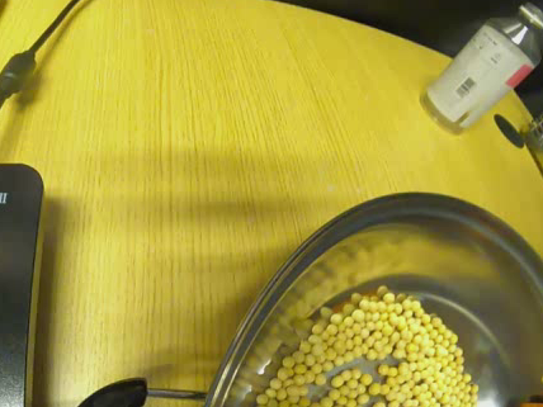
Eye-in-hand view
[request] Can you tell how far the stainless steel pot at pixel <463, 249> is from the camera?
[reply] ~0.217 meters
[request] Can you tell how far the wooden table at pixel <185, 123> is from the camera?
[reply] ~0.253 meters
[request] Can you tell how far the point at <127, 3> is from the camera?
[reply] ~0.312 meters
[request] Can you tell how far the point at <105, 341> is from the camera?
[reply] ~0.169 meters
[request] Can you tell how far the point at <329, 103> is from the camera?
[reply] ~0.322 meters
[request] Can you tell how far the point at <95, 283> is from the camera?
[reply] ~0.180 meters
